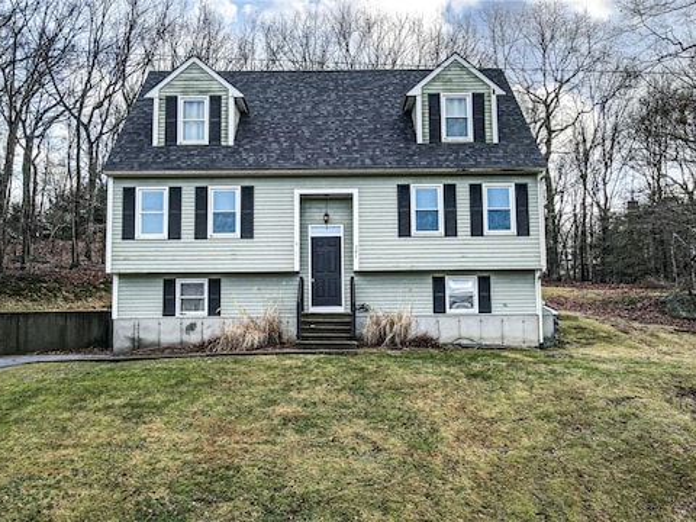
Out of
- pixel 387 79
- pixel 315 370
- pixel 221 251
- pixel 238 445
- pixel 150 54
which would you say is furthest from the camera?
pixel 150 54

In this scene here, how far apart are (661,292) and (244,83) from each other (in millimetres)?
21791

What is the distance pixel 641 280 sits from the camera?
32.8 meters

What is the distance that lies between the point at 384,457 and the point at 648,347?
428 inches

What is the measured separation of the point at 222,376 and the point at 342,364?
8.51 ft

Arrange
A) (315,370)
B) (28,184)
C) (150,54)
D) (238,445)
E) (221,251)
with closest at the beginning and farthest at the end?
(238,445), (315,370), (221,251), (28,184), (150,54)

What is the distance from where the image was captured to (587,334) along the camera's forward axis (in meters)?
16.5

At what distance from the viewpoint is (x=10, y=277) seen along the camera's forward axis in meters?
20.4

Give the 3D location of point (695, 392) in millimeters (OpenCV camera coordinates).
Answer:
(6617, 2501, 10142)

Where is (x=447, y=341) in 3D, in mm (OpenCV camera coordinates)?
(2703, 2192, 14493)

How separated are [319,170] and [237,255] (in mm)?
3272

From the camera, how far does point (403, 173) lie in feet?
48.7

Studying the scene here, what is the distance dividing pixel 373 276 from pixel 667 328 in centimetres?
1083

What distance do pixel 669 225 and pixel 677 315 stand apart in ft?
13.5

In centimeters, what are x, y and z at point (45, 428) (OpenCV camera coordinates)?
(-460, 255, 809)

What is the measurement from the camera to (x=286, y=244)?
575 inches

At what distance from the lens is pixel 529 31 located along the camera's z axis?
109 ft

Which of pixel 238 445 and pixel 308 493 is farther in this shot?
pixel 238 445

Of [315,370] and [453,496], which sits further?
[315,370]

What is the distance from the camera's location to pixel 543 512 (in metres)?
6.22

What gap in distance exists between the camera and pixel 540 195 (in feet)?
48.7

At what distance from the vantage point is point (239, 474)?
6.78 meters

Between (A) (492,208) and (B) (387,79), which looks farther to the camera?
(B) (387,79)
